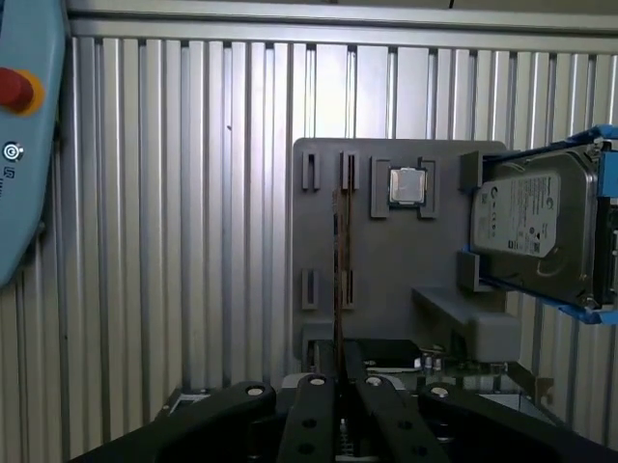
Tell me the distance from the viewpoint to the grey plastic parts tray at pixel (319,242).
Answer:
14.4in
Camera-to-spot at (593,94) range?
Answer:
14.7in
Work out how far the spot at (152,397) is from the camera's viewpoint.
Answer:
14.8in
